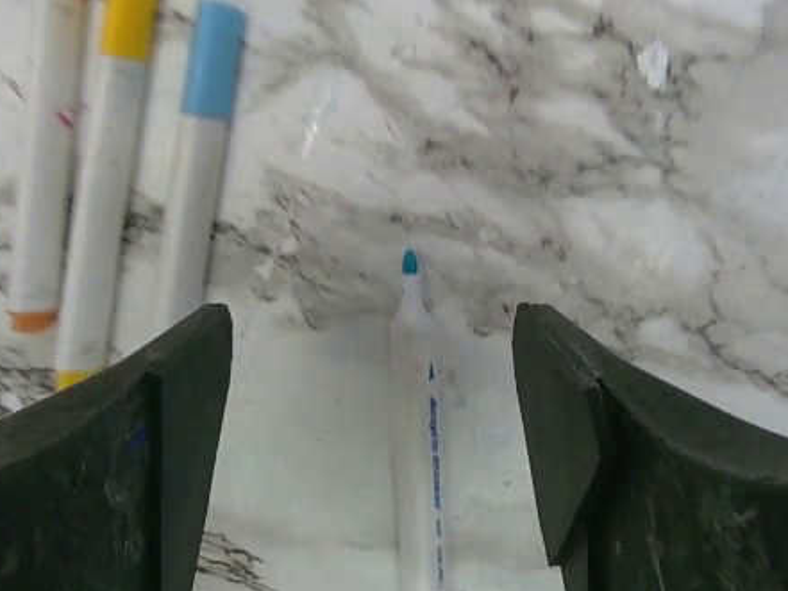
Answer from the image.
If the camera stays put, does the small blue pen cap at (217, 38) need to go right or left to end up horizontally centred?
right
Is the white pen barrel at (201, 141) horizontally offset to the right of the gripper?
no
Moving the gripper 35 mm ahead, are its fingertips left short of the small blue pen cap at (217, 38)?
yes
